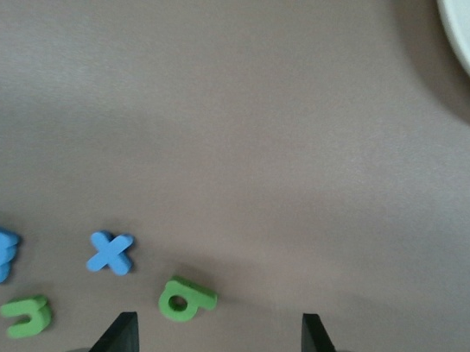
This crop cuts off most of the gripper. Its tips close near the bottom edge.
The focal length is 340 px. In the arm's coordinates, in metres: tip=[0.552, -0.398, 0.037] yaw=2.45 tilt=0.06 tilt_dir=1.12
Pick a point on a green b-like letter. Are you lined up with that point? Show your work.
Green b-like letter: at (182, 297)
Going straight down, the gripper lands at: (222, 300)
Error right in the image ≈ -0.025 m
Error up in the image ≈ 0.002 m
Image right, in the arm's axes = (cos(yaw), sin(yaw)) = (cos(2.45), sin(2.45)) = (-0.770, 0.638)
Image up, in the arm's axes = (-sin(yaw), cos(yaw)) = (-0.638, -0.770)
Move = error right × image right + error up × image up = -0.025 × (-0.770, 0.638) + 0.002 × (-0.638, -0.770) = (0.018, -0.017) m
Target = tip + move = (0.552, -0.398) + (0.018, -0.017) = (0.570, -0.415) m
Length of the move = √(0.018² + (-0.017)²) = 0.025 m
Lined up (within 0.02 m)? 0.025 ≥ 0.02, so no
